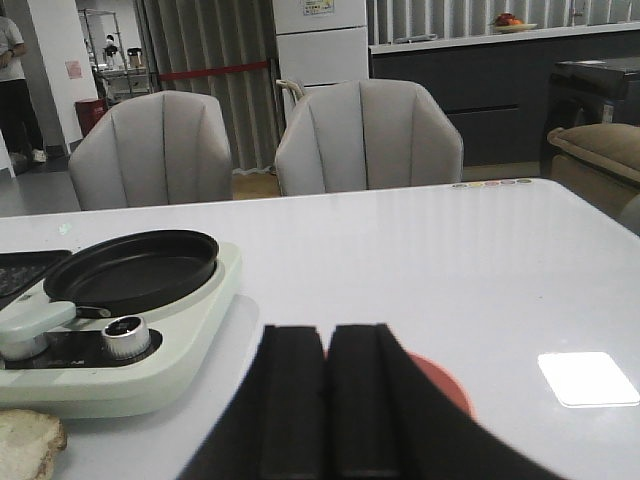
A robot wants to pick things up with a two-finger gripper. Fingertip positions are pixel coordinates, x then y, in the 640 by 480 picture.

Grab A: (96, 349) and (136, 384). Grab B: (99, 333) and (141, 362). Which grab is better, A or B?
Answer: B

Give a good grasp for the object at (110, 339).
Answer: [[91, 355], [163, 331]]

